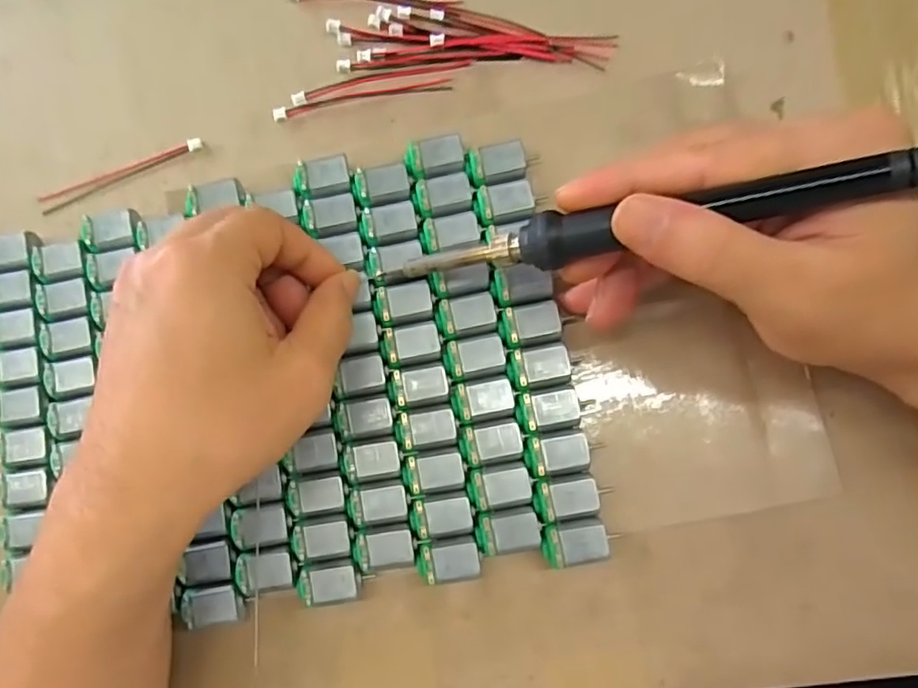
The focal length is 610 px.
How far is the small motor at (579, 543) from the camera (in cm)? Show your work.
Opposite edges: (541, 548), (608, 536)
Physical size ≈ 3.0 cm
Size in pixels = sqrt((608 - 541)^2 + (548 - 536)^2) = 68 px
Depth = focal length * physical size / size in pixels = 610 * 3.0 / 68 = 26.9 cm
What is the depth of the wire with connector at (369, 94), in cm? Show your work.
Opposite edges: (272, 115), (452, 81)
Physical size ≈ 9.2 cm
Size in pixels = sqrt((452 - 272)^2 + (115 - 81)^2) = 183 px
Depth = focal length * physical size / size in pixels = 610 * 9.2 / 183 = 30.7 cm
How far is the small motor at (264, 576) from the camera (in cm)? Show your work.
Opposite edges: (234, 573), (292, 573)
Physical size ≈ 2.6 cm
Size in pixels = 292 - 234 = 58 px
Depth = focal length * physical size / size in pixels = 610 * 2.6 / 58 = 27.3 cm
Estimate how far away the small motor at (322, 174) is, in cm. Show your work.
Opposite edges: (293, 182), (350, 172)
Physical size ≈ 2.8 cm
Size in pixels = sqrt((350 - 293)^2 + (182 - 172)^2) = 58 px
Depth = focal length * physical size / size in pixels = 610 * 2.8 / 58 = 29.4 cm
